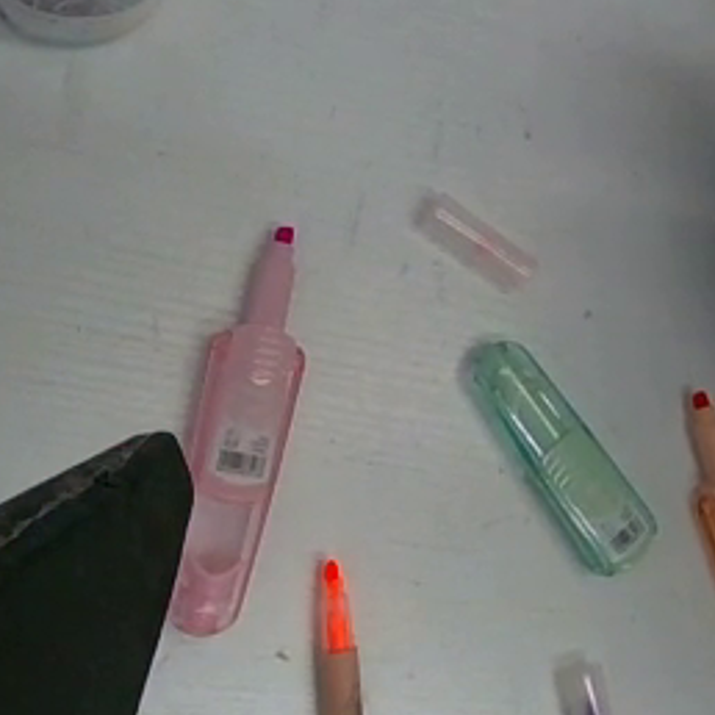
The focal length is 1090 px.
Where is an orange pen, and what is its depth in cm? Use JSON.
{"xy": [336, 652], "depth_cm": 31.4}
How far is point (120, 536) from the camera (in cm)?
12.8
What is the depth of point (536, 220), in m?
0.362
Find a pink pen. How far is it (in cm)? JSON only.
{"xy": [250, 367], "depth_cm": 30.5}
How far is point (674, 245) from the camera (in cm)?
38.6
